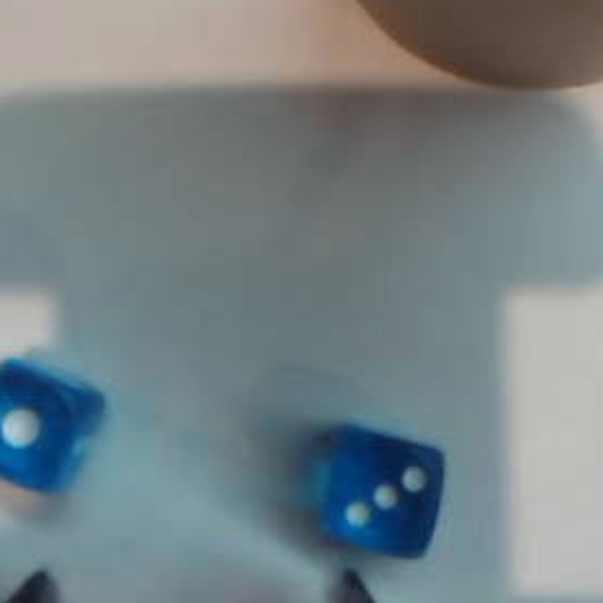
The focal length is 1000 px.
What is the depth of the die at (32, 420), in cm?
10.1
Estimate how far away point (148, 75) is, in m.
0.126
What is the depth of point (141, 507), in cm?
11.7
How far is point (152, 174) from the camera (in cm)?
12.3
